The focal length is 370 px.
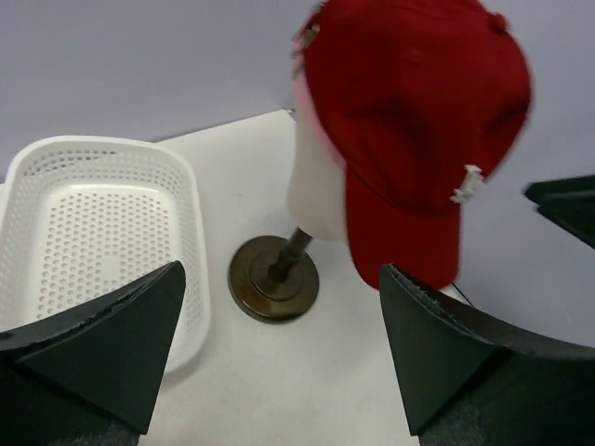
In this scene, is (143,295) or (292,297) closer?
(143,295)

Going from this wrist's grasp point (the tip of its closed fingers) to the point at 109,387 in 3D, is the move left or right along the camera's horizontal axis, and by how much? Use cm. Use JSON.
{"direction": "left", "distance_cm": 4.1}

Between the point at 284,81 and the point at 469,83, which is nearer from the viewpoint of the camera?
the point at 469,83

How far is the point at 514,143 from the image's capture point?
0.931 ft

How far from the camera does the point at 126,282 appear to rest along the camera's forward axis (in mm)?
523

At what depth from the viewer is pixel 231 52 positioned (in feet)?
2.11

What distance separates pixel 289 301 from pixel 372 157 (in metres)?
0.35

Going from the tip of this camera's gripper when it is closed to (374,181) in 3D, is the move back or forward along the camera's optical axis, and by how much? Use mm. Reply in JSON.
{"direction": "forward", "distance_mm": 133}

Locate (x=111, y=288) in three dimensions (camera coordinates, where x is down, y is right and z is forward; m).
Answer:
(0.086, -0.259, 0.509)

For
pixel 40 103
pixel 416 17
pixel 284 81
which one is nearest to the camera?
pixel 416 17

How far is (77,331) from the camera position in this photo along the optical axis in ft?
0.26

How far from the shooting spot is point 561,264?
2.113 ft

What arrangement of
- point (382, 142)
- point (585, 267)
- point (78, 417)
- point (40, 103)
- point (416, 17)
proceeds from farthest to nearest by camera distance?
point (585, 267)
point (40, 103)
point (382, 142)
point (416, 17)
point (78, 417)

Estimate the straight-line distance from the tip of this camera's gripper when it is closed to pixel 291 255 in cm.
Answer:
37.4

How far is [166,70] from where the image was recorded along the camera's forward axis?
58.3 centimetres

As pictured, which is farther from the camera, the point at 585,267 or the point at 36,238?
the point at 585,267

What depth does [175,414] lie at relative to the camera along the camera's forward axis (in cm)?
45.7

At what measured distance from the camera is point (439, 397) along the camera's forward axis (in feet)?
0.29

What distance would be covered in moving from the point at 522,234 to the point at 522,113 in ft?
1.61

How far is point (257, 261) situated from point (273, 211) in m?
0.14

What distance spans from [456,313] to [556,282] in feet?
2.38

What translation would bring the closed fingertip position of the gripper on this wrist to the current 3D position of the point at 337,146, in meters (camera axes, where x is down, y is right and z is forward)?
(-0.079, 0.037, 0.133)

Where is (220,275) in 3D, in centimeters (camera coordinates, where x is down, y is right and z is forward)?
(7.7, -12.0, 58.5)

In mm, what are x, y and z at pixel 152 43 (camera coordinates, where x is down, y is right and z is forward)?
(-270, -209, 531)

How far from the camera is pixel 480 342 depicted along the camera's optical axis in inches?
2.79

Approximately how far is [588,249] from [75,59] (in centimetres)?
83.4

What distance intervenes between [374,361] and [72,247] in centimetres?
49.4
